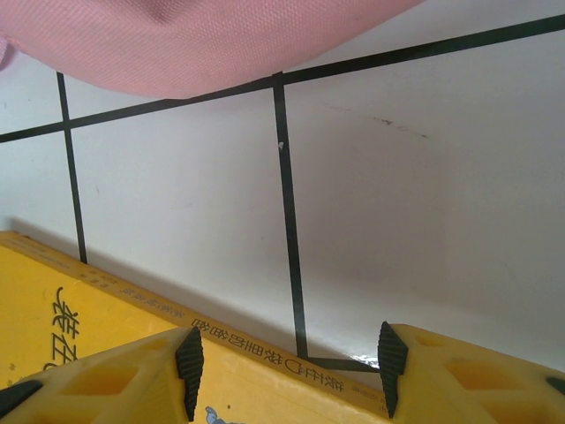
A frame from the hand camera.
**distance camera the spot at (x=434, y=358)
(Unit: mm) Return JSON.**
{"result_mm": 70}

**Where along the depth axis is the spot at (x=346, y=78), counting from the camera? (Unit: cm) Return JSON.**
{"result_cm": 11.2}

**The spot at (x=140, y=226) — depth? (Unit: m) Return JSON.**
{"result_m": 0.144}

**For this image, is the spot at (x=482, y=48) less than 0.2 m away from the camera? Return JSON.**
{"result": true}

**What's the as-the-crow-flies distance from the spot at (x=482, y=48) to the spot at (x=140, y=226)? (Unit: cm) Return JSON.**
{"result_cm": 13.5}

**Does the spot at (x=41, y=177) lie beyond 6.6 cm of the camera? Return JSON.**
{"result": true}

